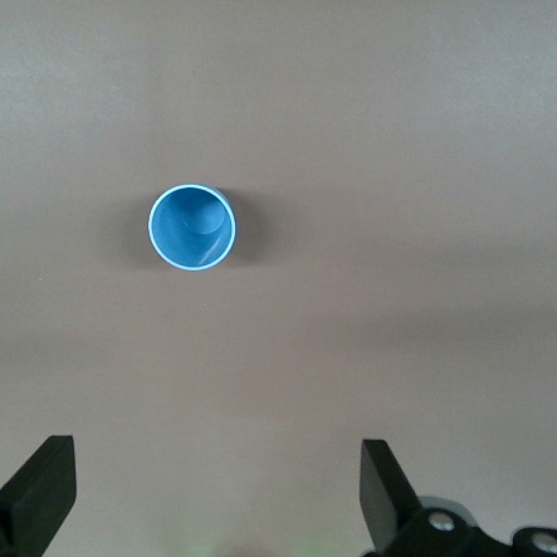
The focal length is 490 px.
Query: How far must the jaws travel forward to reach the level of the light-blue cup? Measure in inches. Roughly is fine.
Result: 16
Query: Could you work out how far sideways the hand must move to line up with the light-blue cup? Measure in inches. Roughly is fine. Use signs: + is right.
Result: -2
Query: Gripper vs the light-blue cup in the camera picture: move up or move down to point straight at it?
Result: up
